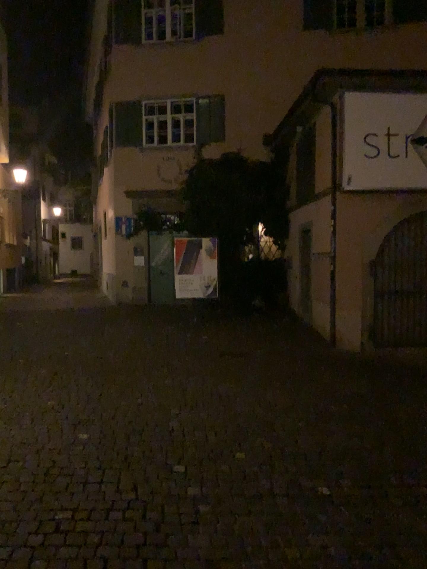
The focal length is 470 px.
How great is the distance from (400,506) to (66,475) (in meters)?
2.26

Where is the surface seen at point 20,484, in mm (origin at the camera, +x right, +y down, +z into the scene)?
(-1259, 1350, 3092)

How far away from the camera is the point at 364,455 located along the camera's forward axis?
3893 mm

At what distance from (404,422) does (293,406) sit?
1085mm

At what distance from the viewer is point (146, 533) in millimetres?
2654

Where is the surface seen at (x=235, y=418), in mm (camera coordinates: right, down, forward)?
(225, 1353, 4582)

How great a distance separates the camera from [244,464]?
361 centimetres

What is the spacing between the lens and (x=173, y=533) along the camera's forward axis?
2676mm

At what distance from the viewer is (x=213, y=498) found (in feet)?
10.2

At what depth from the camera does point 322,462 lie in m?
3.73

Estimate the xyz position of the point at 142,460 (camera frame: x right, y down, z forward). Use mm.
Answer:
(-530, 1372, 3566)

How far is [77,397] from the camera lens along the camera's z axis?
484cm

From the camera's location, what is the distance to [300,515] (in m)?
2.95

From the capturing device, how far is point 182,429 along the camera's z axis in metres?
4.24
